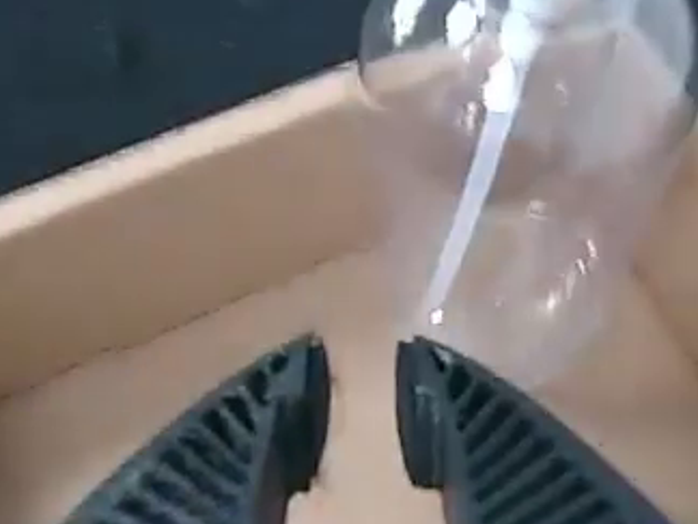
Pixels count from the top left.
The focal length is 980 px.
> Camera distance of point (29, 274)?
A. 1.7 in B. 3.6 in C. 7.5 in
C. 7.5 in
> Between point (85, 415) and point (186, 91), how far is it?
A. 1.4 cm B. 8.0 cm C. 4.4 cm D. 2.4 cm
B. 8.0 cm
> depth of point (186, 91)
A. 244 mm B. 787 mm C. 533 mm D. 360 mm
A. 244 mm
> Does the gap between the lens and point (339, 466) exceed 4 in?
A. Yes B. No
A. Yes
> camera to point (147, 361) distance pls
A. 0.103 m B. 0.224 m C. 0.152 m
B. 0.224 m
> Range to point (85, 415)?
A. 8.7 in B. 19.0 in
A. 8.7 in
